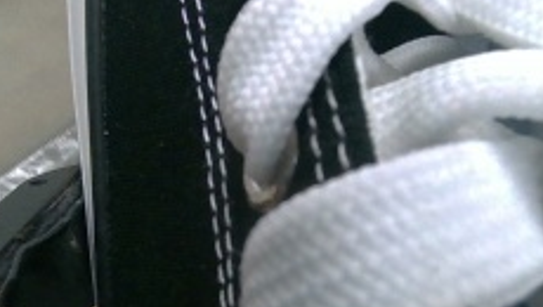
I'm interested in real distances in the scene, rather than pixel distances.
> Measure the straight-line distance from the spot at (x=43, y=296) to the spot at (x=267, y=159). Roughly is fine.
about 2 in
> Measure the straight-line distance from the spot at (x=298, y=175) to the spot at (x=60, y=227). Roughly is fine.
about 2 in
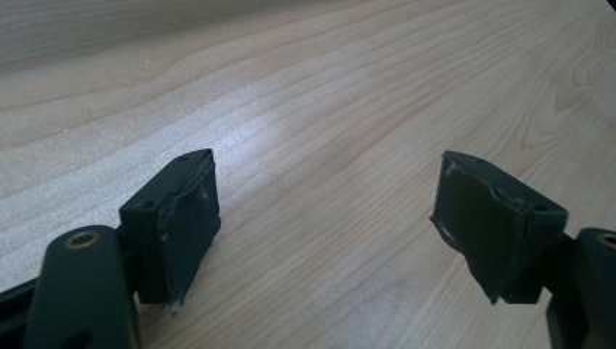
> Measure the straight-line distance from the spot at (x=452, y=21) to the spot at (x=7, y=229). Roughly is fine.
about 10 in
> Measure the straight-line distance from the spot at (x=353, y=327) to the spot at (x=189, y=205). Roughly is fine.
about 3 in
